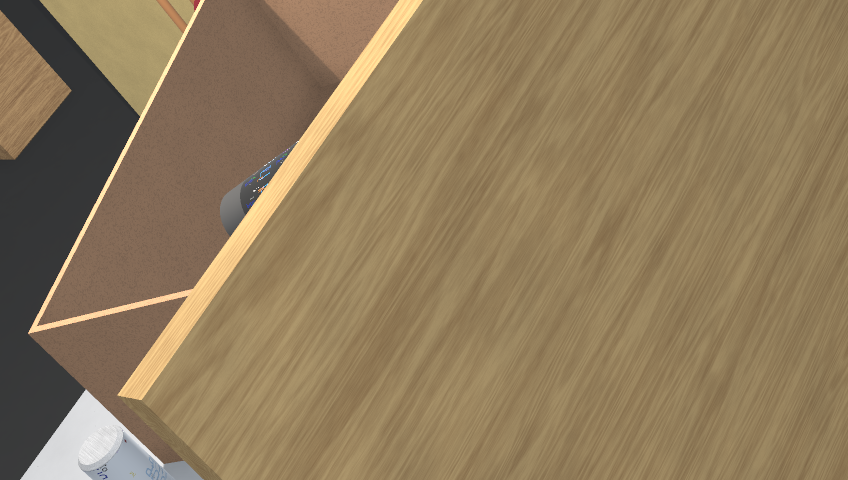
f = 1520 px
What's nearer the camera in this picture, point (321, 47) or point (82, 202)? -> Point (321, 47)
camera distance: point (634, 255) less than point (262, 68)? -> Yes
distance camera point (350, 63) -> 194 centimeters
